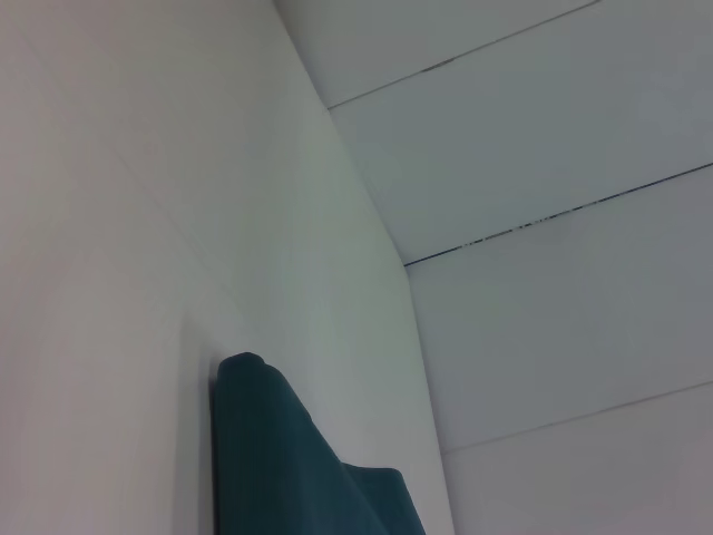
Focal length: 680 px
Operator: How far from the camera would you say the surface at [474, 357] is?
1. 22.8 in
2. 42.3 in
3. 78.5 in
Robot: 2.
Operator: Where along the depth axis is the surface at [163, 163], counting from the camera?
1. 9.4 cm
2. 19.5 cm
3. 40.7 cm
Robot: 3.
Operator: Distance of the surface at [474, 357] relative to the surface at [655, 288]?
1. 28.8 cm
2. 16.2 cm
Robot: 1.
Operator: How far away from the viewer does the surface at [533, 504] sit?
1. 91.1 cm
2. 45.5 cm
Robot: 1.
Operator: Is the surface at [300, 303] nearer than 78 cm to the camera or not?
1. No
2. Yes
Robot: 2.
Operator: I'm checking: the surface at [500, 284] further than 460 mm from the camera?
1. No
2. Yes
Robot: 2.
